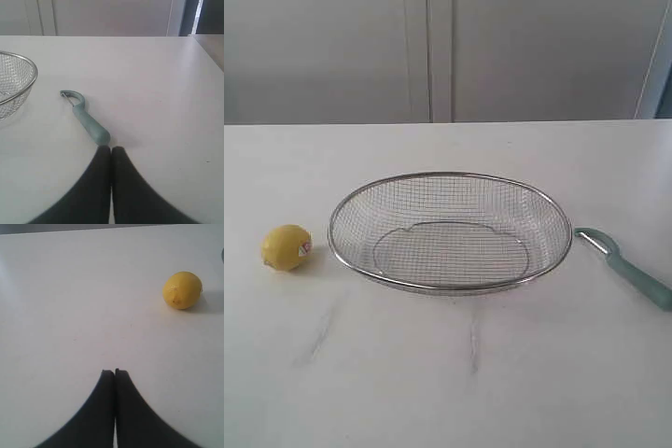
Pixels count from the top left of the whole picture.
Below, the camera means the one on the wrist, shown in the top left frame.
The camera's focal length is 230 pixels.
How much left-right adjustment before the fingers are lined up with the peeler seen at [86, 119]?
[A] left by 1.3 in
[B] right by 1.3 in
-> A
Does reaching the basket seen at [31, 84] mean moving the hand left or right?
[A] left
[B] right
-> A
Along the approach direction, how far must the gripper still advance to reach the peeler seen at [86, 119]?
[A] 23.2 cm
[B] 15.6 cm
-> A
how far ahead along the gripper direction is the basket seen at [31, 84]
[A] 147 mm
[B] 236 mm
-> B
